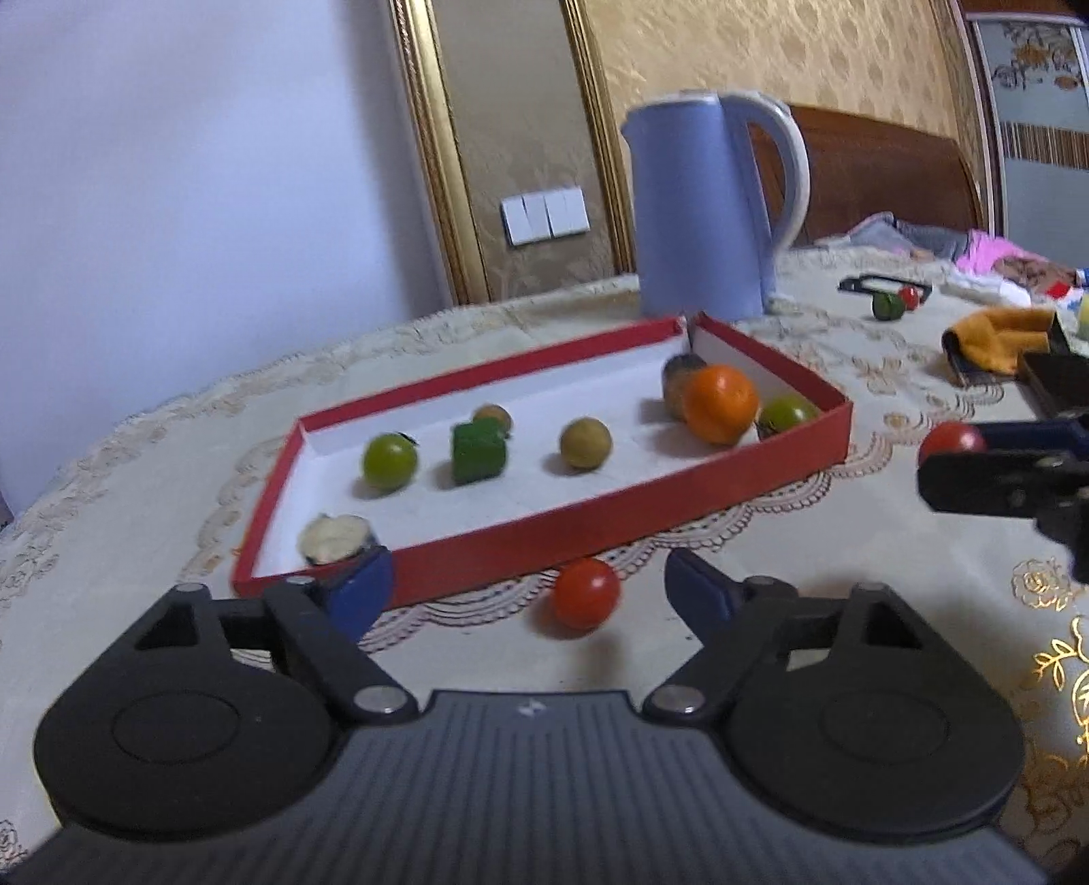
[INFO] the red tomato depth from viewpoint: 0.180 m
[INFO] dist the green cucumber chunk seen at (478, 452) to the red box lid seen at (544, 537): 0.086 m
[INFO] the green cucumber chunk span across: 0.031 m
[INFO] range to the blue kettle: 0.424 m
